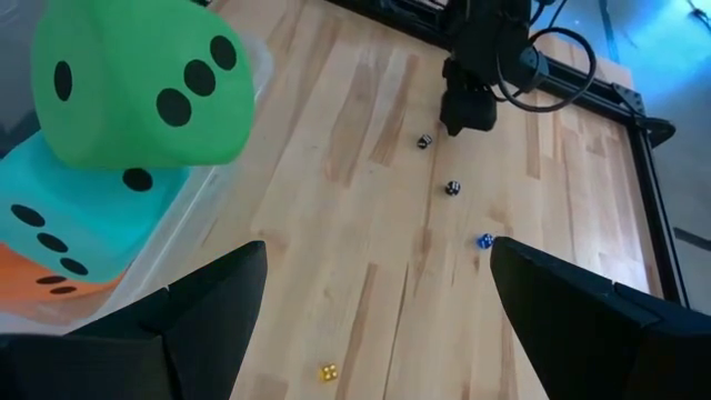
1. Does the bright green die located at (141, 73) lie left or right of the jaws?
left
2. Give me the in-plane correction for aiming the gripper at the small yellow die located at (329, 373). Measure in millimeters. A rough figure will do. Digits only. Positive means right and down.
-33, 211
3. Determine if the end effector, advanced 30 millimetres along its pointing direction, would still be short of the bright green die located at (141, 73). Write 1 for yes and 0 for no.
1
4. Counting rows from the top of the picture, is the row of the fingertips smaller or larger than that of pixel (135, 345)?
smaller
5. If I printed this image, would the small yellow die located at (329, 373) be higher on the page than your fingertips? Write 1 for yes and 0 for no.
0
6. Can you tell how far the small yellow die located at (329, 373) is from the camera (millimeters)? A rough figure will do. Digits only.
330
